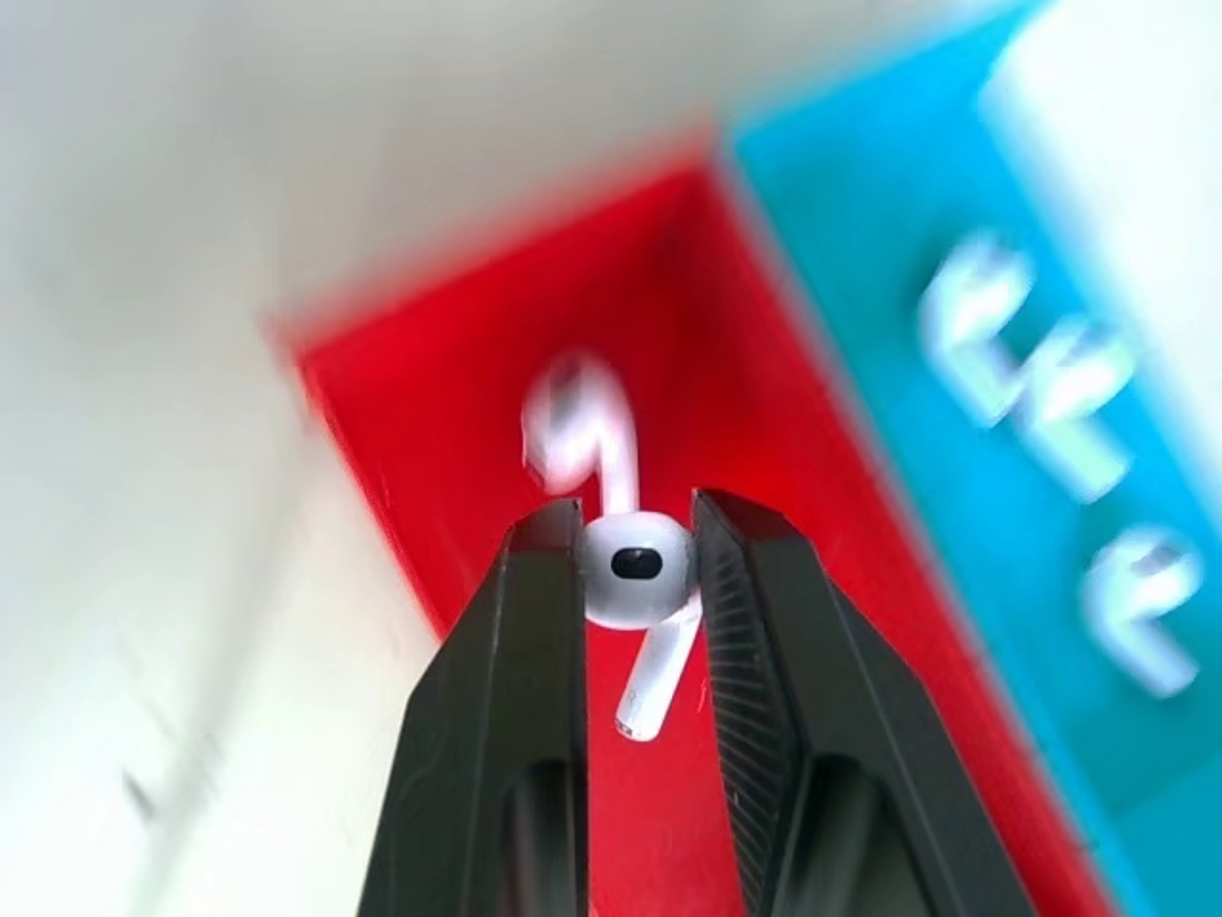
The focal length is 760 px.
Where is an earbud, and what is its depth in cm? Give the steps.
Pixel: (1142, 574)
Edges: (1136, 679), (1146, 527)
Size in the image = sqrt((1146 - 1136)^2 + (679 - 527)^2) = 152 px
Actual size: about 3.4 cm
Distance from the camera = focal length * actual size / size in the image = 760 * 3.4 / 152 = 17.0 cm
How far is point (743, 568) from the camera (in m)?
0.076
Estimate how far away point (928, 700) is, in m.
0.064
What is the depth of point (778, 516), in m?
0.088
